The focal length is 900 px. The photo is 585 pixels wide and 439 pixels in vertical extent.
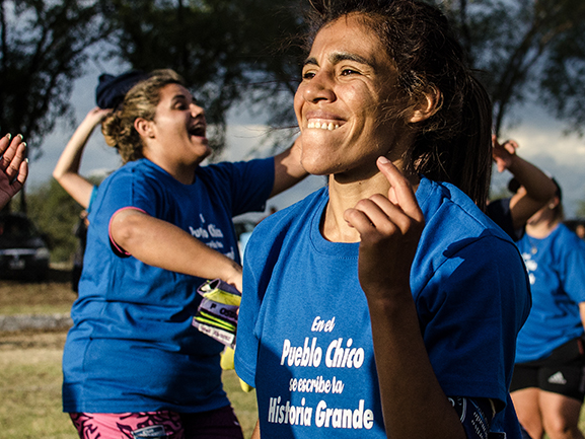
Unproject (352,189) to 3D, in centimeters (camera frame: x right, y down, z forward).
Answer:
(13, -7, 200)

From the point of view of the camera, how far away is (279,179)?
421 centimetres

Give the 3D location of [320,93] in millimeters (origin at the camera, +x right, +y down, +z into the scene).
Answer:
(63, -274, 1967)

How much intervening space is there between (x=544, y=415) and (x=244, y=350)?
3.78 meters

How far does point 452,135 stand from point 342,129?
29cm

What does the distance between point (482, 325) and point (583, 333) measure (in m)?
4.32

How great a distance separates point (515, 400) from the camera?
548 centimetres

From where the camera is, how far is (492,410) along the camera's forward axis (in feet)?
5.27

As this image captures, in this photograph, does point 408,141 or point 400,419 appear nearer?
point 400,419

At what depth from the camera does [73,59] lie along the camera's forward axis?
28.3m

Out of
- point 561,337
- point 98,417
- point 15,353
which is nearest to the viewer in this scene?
point 98,417

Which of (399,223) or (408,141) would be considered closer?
(399,223)

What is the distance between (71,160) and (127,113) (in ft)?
2.71

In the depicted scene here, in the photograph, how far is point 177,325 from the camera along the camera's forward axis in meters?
3.35

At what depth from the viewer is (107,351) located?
331 centimetres

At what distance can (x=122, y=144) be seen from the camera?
389 centimetres

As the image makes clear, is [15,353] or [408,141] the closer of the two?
[408,141]

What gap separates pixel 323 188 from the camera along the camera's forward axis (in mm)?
2256

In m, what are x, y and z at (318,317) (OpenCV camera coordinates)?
(0.05, 0.20, 1.84)

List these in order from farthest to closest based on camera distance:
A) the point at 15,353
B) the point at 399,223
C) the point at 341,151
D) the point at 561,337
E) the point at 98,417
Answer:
the point at 15,353 → the point at 561,337 → the point at 98,417 → the point at 341,151 → the point at 399,223

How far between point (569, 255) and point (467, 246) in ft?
13.8

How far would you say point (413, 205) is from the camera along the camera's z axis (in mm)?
1462

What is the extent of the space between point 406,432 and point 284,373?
457 millimetres
